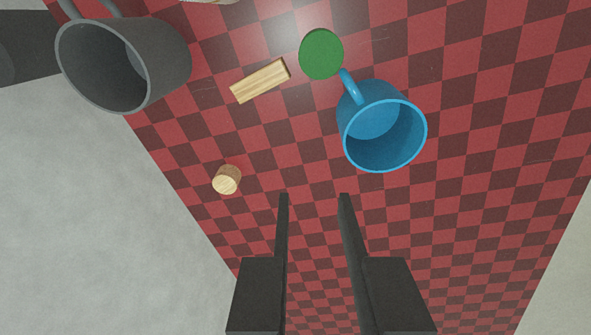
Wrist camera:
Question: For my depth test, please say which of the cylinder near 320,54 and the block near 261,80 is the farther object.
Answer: The block lies farther out.

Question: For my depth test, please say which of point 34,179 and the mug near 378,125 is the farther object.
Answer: Point 34,179 lies farther out.

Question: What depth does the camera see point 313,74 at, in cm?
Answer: 26.8 centimeters or so.

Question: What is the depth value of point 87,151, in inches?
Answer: 22.6 inches.

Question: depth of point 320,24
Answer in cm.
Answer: Roughly 27.6 centimeters from the viewpoint.

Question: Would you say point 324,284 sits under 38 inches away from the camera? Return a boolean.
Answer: true

